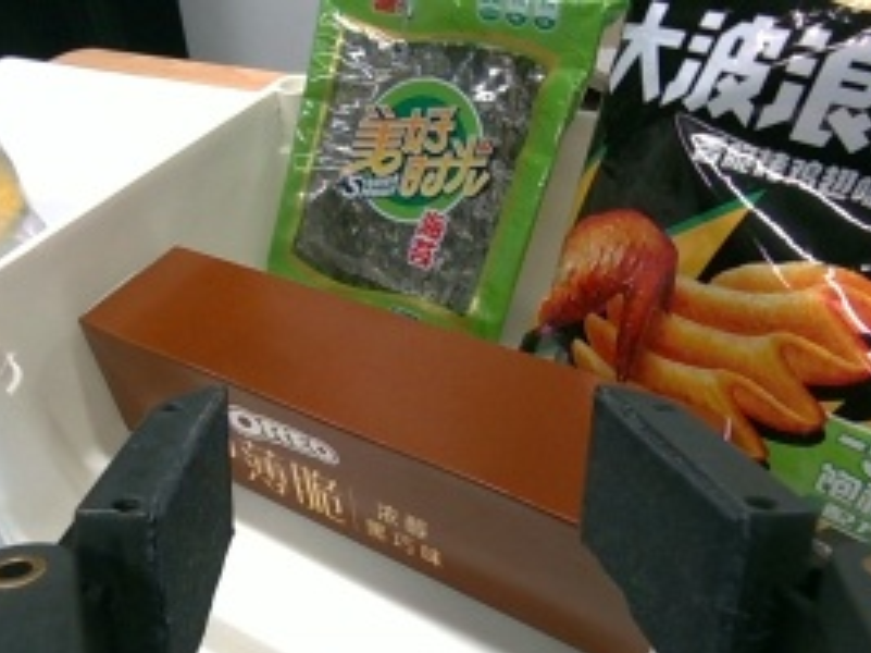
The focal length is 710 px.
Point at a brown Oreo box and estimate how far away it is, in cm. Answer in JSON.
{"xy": [380, 442], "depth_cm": 17.6}
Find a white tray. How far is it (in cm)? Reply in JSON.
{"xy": [37, 406], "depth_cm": 21.6}
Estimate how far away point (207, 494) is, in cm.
9.0
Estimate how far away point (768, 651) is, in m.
0.073
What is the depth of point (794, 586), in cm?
7.1
